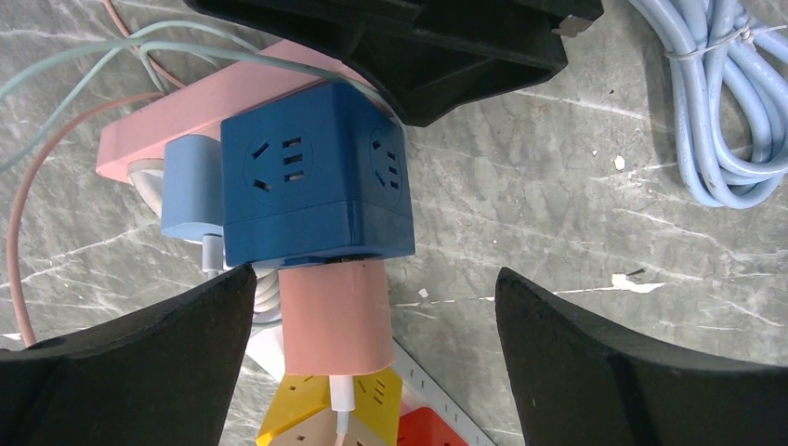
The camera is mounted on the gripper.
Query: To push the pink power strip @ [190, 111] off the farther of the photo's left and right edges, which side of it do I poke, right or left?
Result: left
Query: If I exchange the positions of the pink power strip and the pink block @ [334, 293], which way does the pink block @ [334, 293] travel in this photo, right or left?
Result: left
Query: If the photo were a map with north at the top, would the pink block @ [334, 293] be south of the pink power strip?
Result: yes
